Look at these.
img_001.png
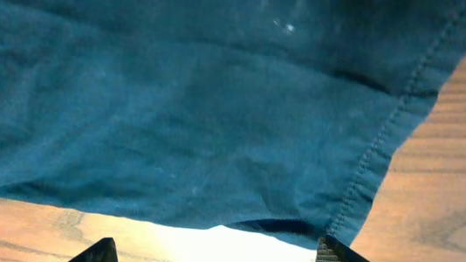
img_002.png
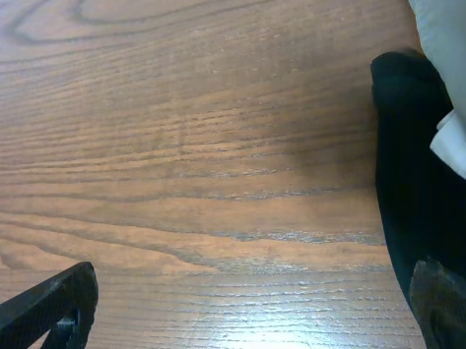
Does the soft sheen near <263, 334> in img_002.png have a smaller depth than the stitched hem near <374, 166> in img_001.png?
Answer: No.
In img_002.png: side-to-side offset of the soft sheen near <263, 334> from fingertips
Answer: 0.7 centimeters to the right.
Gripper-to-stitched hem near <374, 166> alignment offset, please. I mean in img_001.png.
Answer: 7.7 centimeters to the right; 1.0 centimeters up.
